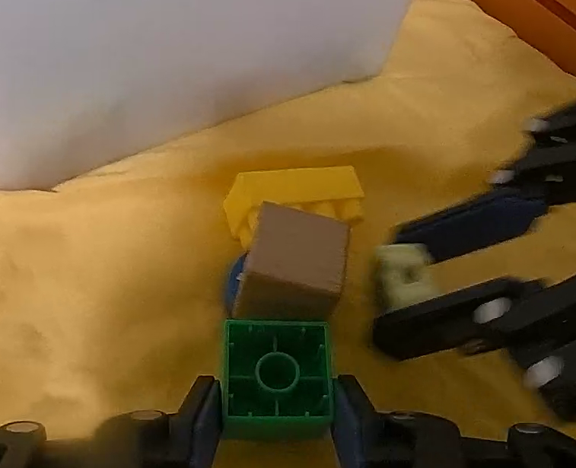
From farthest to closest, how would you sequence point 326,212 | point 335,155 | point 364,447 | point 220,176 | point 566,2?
point 566,2 > point 335,155 > point 220,176 > point 326,212 > point 364,447

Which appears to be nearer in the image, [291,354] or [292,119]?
[291,354]

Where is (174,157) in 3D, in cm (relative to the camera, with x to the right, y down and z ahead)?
(-4.8, -3.3, 23.6)

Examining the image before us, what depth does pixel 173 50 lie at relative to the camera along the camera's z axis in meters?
0.208

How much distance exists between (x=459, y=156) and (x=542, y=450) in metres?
0.213

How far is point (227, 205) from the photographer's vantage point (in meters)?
0.214

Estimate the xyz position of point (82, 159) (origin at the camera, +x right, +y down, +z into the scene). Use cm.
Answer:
(-8.3, -3.1, 21.8)

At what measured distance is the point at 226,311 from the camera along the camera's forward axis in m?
0.194

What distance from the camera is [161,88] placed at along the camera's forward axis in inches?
8.66

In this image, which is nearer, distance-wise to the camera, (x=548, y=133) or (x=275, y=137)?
(x=548, y=133)

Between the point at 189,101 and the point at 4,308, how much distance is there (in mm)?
116

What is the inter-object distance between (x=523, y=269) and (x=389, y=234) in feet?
0.211

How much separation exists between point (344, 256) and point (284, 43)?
0.391 ft

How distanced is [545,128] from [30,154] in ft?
0.631

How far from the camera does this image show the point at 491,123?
308 mm

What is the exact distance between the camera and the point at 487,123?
1.009ft

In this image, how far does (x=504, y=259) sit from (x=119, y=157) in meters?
0.173

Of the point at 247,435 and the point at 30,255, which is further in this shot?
the point at 30,255

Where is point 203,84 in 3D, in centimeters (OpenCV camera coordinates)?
(-3.5, -6.4, 23.3)

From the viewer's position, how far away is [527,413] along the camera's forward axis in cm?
18.9

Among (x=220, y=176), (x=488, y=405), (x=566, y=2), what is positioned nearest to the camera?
(x=488, y=405)

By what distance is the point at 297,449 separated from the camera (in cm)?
16.6

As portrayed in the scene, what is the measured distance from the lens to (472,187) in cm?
26.6
